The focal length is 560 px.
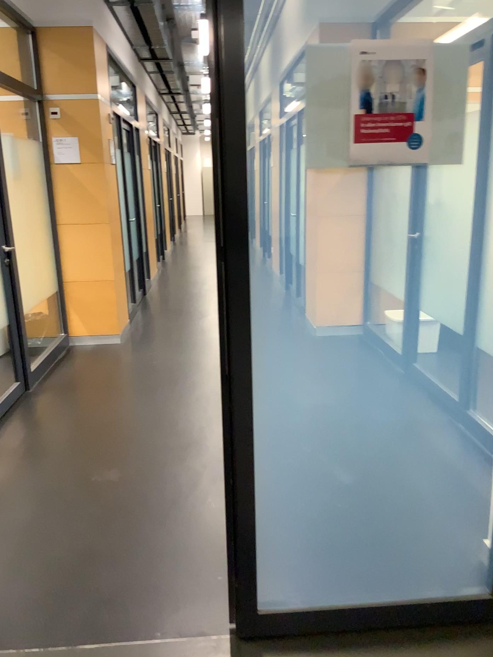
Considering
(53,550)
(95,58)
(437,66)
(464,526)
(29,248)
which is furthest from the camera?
(95,58)

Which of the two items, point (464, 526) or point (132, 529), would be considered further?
point (132, 529)

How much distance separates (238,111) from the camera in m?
1.38

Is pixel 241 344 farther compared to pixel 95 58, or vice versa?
pixel 95 58

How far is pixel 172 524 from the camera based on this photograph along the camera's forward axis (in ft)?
7.90

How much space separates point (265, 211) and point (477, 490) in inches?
41.0

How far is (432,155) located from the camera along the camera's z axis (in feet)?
4.66

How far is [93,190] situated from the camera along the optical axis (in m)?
4.75

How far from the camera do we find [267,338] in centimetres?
156

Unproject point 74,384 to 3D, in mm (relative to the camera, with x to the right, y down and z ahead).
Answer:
(-1250, 403, 4092)

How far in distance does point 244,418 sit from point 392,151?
2.67ft

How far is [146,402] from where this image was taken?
372cm

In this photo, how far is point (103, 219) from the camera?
4789 mm

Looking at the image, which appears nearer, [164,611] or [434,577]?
[434,577]

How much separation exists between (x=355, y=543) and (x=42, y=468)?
1.81m

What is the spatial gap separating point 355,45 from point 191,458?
2.19 metres

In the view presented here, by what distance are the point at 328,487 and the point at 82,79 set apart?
4166 mm

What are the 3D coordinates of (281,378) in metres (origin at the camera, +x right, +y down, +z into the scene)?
(0.10, 0.14, 1.59)

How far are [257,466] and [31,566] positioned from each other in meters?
1.13

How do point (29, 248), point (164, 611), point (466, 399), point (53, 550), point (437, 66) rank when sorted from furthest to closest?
point (29, 248) → point (53, 550) → point (164, 611) → point (466, 399) → point (437, 66)

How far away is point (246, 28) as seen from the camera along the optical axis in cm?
135

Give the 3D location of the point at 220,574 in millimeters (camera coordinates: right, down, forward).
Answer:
(-97, 913, 2095)

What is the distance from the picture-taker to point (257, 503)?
65.2 inches
